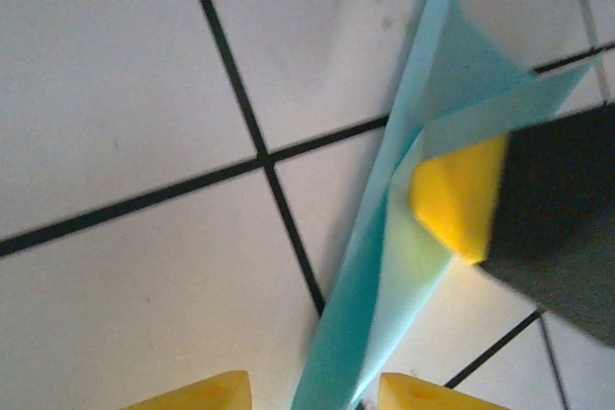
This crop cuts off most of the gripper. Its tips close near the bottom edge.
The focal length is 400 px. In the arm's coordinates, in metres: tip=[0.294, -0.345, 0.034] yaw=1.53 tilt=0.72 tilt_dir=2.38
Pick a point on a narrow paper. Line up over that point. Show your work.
Narrow paper: at (370, 304)
Going straight down, the gripper lands at: (267, 367)
Error right in the image ≈ 0.036 m
Error up in the image ≈ 0.016 m
Image right, in the arm's axes = (cos(yaw), sin(yaw)) = (cos(1.53), sin(1.53)) = (0.041, 0.999)
Image up, in the arm's axes = (-sin(yaw), cos(yaw)) = (-0.999, 0.041)
Move = error right × image right + error up × image up = 0.036 × (0.041, 0.999) + 0.016 × (-0.999, 0.041) = (-0.015, 0.037) m
Goal = tip + move = (0.294, -0.345) + (-0.015, 0.037) = (0.279, -0.308) m
Distance to move = √((-0.015)² + 0.037²) = 0.040 m
Lined up before moving (within 0.02 m)? 0.040 ≥ 0.02, so no
